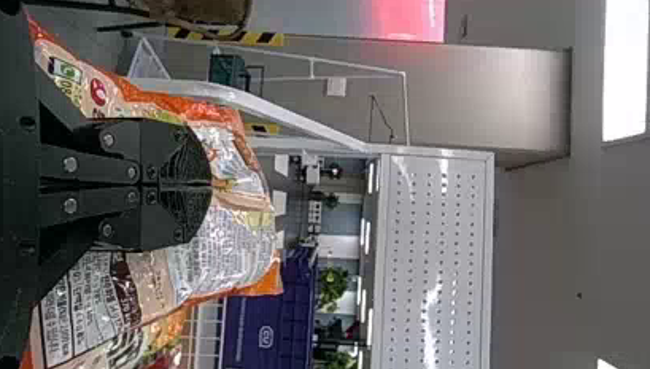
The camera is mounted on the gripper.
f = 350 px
How far off is the surface at (301, 94) from whoever took this picture? Report lengths in m. Digits only.
Answer:
2.27
whats closer to the camera the surface at (587, 285) or the surface at (639, 170)
Answer:
surface at (639, 170)
Range to the surface at (550, 318)? Report lengths in m. Digits only.
Answer:
2.27
Camera-to-surface at (552, 110) range? Report lengths in m. Digits only.
Answer:
2.21
Going by depth from the camera, is the surface at (506, 31) the nearer one relative to the surface at (525, 349)? Write 1 for yes and 0 for no.
Answer:
0
